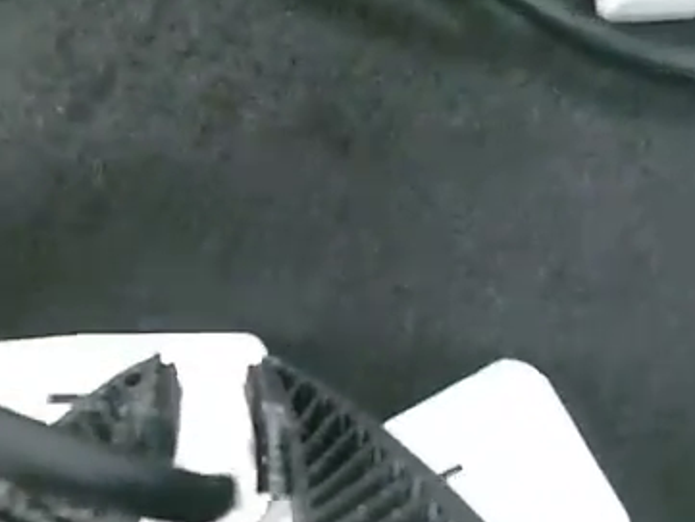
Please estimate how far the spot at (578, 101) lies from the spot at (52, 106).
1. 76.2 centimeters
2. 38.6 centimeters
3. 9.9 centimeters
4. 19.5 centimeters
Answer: 3.
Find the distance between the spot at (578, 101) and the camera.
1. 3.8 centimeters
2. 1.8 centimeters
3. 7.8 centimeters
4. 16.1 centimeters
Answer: 4.
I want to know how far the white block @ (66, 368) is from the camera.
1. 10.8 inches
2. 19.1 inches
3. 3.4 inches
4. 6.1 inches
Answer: 4.
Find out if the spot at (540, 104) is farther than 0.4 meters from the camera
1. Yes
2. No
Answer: 2.
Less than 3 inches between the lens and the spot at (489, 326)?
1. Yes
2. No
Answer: 2.
